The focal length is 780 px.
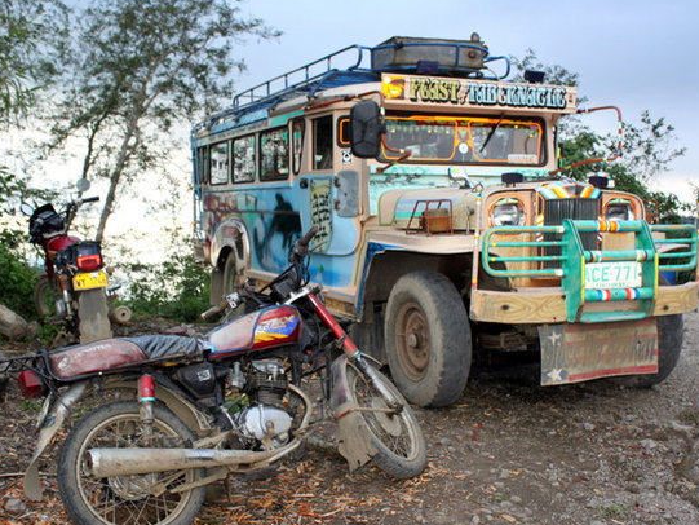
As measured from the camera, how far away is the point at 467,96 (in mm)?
6363

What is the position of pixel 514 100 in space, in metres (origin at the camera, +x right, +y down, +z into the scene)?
(1.39, -1.36, 6.59)

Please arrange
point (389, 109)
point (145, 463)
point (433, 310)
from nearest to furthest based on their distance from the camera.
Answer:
point (145, 463)
point (433, 310)
point (389, 109)

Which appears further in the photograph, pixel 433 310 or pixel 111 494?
pixel 433 310

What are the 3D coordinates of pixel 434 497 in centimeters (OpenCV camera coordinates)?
(44, 122, 403)

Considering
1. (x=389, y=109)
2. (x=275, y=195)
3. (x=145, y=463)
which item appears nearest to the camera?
(x=145, y=463)

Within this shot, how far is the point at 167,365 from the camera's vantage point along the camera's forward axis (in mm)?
3706

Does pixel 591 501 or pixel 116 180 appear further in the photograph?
pixel 116 180

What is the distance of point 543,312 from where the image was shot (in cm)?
478

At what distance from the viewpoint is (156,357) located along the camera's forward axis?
3.61 metres

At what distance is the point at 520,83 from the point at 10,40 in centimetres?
487

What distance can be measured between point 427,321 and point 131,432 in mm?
2386

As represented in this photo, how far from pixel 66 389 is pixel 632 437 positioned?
3.34 metres

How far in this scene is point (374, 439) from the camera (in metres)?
3.97

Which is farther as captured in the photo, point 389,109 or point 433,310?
point 389,109

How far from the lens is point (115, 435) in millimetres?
3481

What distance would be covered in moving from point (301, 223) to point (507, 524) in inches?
160

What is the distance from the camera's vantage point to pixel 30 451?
460cm

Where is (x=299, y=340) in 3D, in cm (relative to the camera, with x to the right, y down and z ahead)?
(-26, 40, 403)

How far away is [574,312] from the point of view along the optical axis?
4.78 metres

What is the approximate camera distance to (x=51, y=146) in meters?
13.4

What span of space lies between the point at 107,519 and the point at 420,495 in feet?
5.12

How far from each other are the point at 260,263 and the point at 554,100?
3470mm
